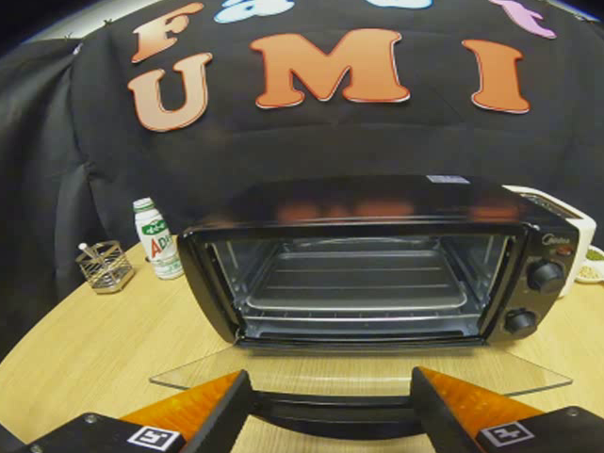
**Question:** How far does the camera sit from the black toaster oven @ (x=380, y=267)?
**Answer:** Approximately 15.2 inches.

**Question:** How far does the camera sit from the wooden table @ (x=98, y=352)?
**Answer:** Approximately 14.1 inches.

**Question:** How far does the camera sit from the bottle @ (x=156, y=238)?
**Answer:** Approximately 22.4 inches.

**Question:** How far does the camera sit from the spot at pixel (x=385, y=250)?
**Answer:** Approximately 17.3 inches.

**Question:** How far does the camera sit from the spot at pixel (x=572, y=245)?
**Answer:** Approximately 7.4 inches.

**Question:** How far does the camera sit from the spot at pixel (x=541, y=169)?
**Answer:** Approximately 26.7 inches.

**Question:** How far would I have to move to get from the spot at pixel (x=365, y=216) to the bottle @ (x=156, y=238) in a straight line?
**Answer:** Approximately 18.2 inches.

